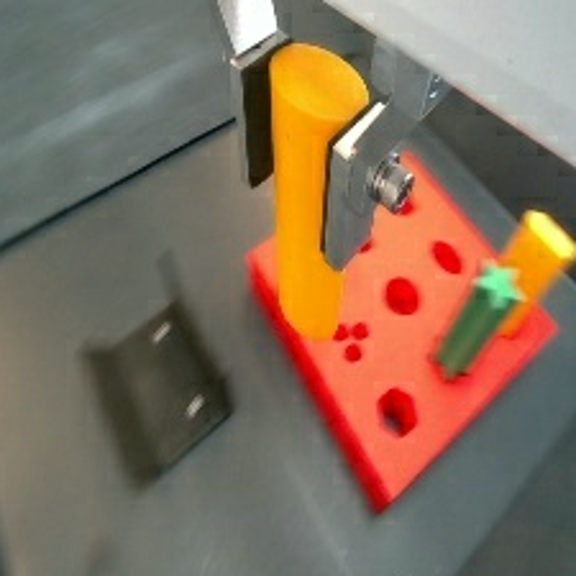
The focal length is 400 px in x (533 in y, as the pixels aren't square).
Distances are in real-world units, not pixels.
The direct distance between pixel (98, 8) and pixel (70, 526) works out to 18 in.
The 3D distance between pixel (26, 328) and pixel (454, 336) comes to 18 in.
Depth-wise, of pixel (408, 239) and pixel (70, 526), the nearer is pixel (70, 526).
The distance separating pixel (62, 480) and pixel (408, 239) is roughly 16 in.
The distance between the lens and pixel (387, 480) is 13 in.
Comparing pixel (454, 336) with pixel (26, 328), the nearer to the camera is pixel (454, 336).
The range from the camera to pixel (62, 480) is 15 in.
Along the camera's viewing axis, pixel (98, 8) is 19 in out.
